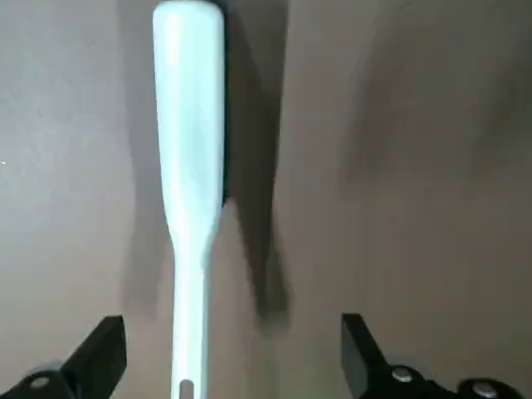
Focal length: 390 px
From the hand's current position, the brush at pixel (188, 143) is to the left.
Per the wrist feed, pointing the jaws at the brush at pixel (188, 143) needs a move up.
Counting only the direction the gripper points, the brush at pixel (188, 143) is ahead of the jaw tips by 0.081 meters.
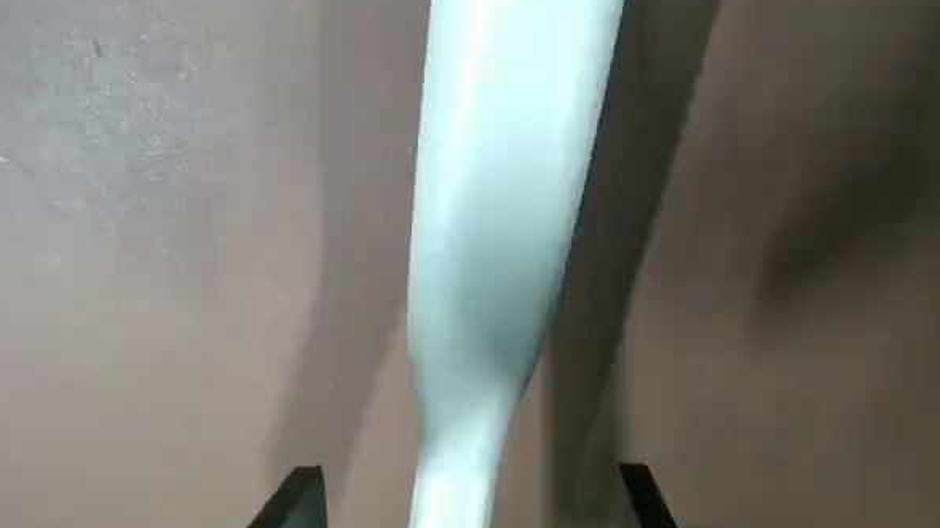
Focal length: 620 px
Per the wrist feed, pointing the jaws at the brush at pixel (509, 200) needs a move up.
